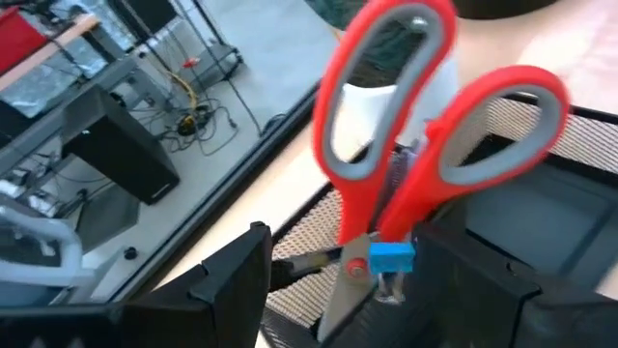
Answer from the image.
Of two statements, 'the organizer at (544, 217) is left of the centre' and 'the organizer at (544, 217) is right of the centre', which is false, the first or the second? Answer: The first.
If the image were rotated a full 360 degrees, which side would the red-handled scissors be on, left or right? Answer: Right.
